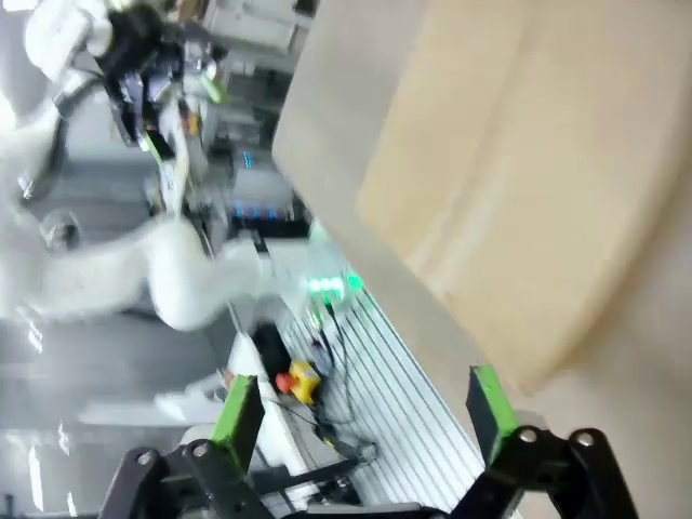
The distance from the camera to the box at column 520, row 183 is 241 millimeters.
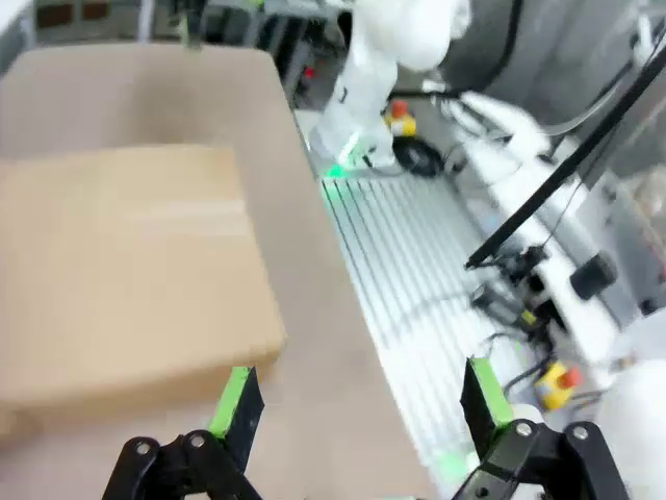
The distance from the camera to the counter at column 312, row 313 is 452 millimeters.
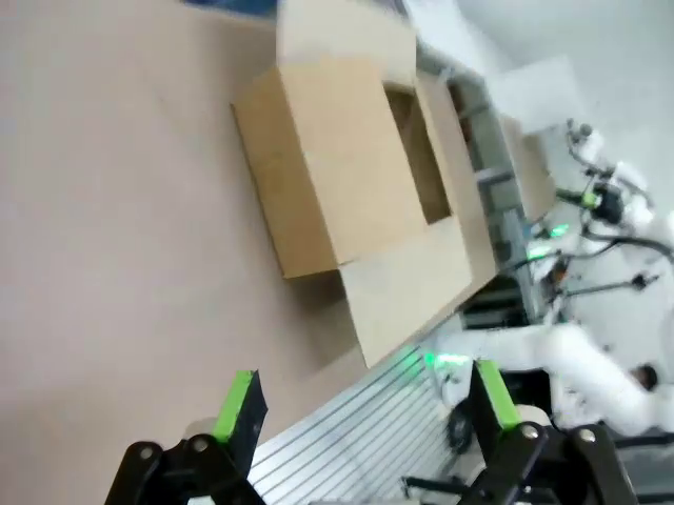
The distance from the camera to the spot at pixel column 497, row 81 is 1852 millimeters.
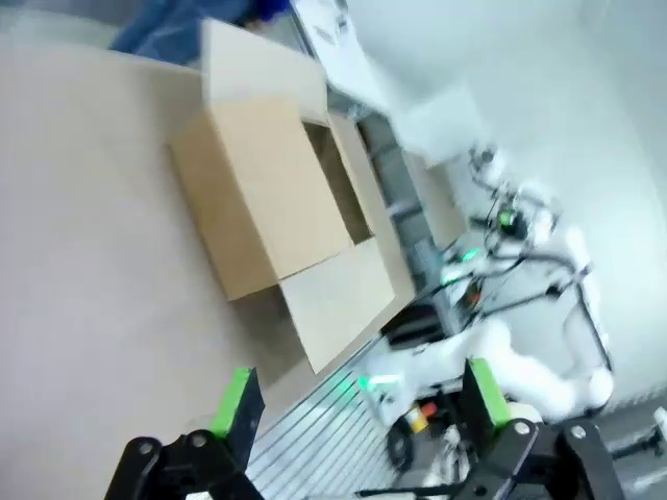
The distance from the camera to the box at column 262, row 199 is 460 millimeters.
